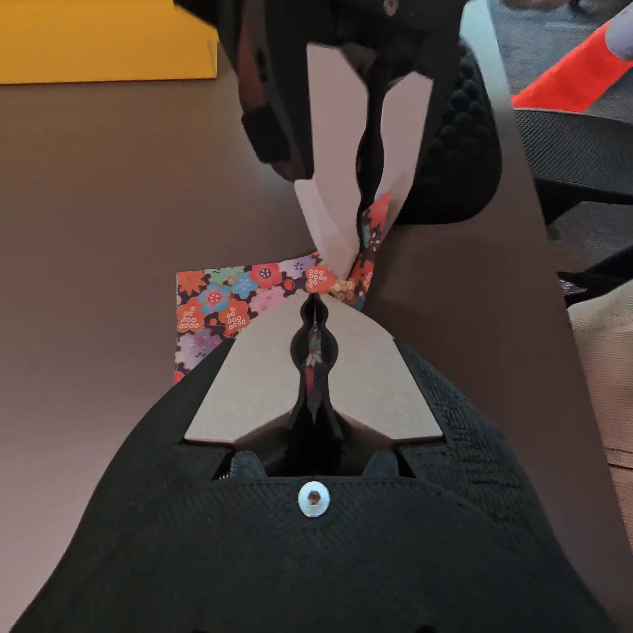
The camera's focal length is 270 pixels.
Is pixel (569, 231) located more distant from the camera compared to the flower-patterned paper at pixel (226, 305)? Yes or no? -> Yes
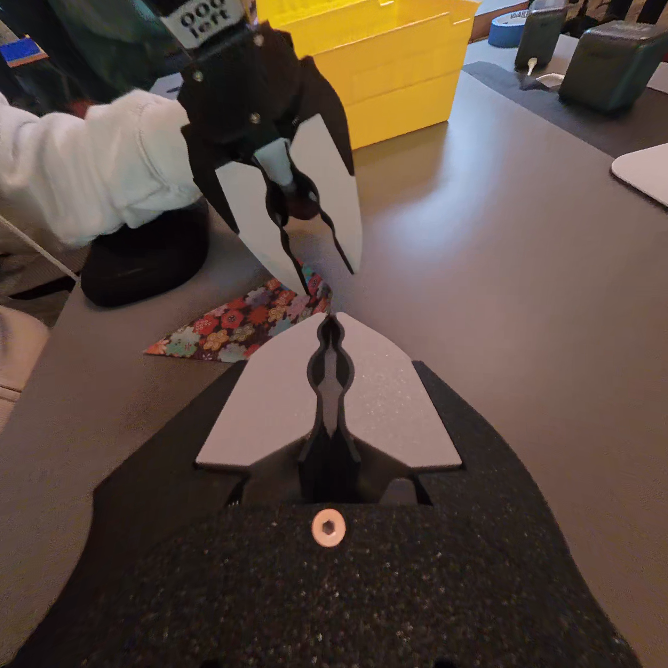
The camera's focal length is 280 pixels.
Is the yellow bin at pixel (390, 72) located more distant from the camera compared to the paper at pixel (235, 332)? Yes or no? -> Yes
